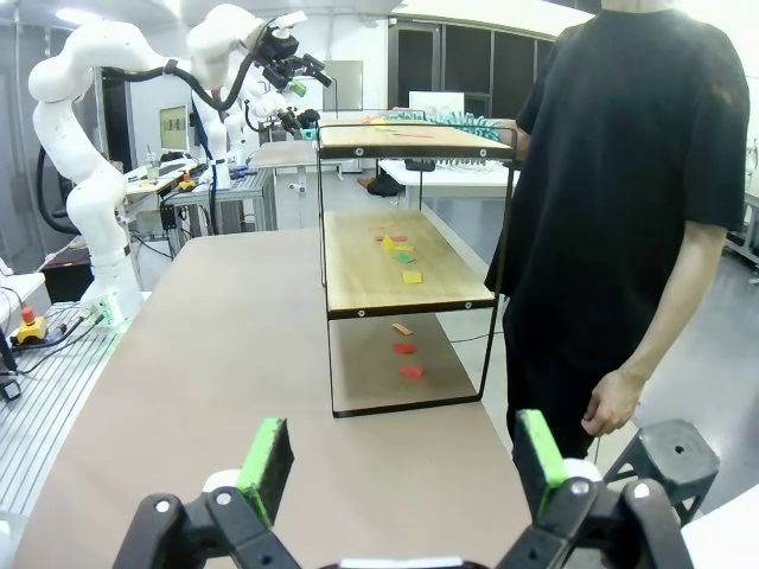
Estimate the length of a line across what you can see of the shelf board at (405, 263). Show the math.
Real size ≈ 19.4 cm
Endpoints: (326, 266), (463, 261)
Apparent size = √((463 − 326)² + (266 − 261)²) = 137 px
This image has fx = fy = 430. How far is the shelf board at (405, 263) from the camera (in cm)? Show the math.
Depth = focal length × real size / apparent size = 430 × 19.4 / 137 = 60.9 cm
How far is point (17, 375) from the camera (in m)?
0.833
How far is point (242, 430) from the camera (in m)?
0.528
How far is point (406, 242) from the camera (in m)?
0.663
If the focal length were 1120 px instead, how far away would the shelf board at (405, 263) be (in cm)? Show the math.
Depth = focal length × real size / apparent size = 1120 × 19.4 / 137 = 158.6 cm
